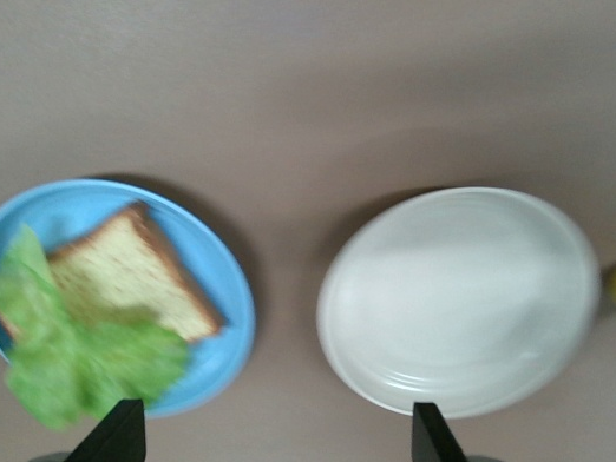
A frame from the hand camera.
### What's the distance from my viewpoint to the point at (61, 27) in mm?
That's 276 millimeters.

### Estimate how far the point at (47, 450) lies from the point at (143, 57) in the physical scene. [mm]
Best guess: 364 millimeters.

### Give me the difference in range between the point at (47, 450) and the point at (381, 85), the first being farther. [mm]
Around 124 millimeters, I think.

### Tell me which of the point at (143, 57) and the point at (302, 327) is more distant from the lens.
I'd go with the point at (302, 327).

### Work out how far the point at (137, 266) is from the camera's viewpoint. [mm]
I'd estimate 318 millimeters.

